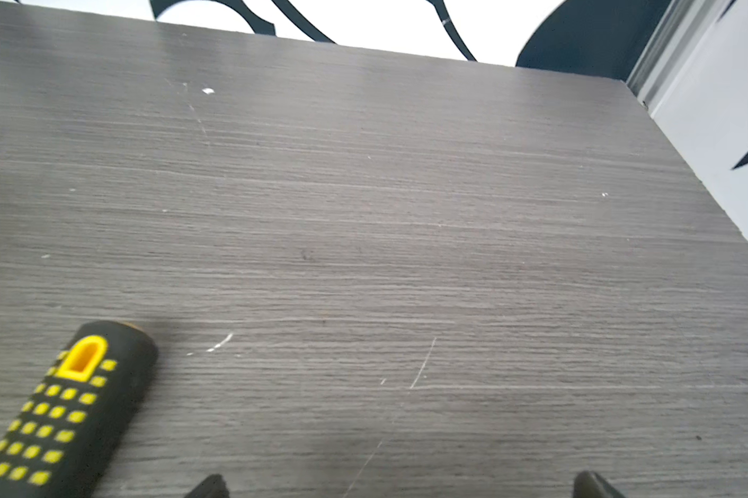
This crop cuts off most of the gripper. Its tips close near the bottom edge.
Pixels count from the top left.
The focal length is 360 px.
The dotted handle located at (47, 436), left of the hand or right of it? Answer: left
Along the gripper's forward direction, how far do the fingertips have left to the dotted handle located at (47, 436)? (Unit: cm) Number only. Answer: 2.1
